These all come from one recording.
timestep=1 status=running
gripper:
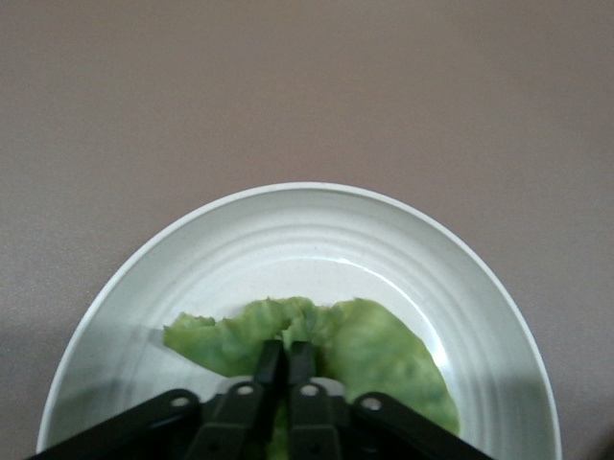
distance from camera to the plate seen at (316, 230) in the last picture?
It's 0.176 meters away.

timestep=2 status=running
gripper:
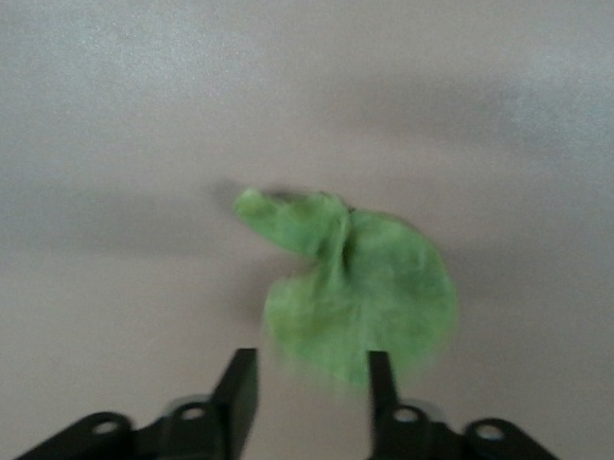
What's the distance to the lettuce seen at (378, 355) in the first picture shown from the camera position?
0.141 meters.

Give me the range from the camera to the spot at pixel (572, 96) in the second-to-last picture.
That's 0.237 meters.

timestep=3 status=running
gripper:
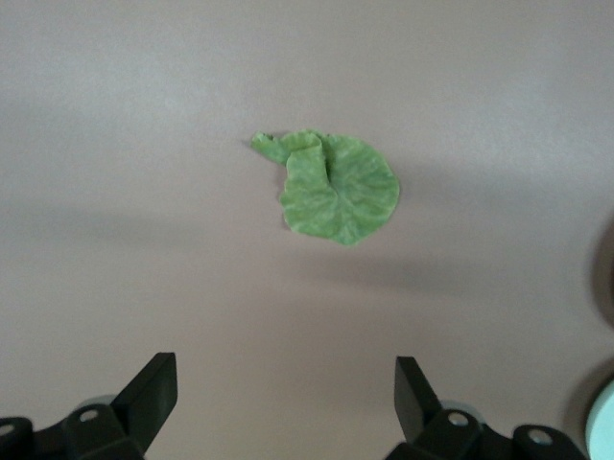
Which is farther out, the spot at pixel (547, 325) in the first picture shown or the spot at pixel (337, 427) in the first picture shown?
The spot at pixel (547, 325) in the first picture shown, I'd say.

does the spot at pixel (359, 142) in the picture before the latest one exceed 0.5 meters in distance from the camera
No.

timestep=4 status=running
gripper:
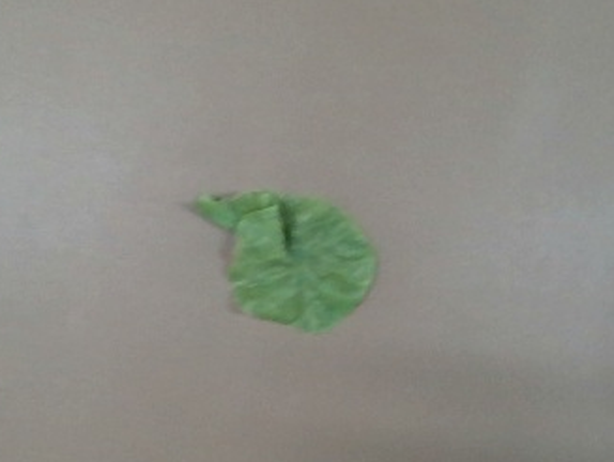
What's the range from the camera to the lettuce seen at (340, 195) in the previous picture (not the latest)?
Estimated at 0.369 meters.

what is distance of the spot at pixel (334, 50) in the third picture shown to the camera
Maybe 0.337 meters.

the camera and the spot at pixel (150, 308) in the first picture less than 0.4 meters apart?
Yes.

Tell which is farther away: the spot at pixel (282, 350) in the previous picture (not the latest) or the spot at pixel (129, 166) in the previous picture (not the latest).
Farther: the spot at pixel (282, 350) in the previous picture (not the latest)

